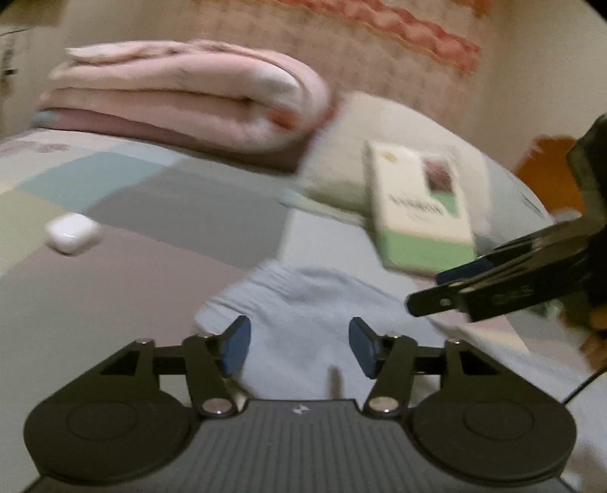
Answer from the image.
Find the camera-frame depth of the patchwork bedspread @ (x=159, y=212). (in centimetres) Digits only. 30.5
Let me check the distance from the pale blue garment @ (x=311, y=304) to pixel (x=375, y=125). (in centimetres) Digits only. 42.1
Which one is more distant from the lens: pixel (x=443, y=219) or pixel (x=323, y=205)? pixel (x=323, y=205)
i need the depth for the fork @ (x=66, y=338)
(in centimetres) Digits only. Not in view.
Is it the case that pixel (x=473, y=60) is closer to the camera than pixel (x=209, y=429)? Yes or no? No.
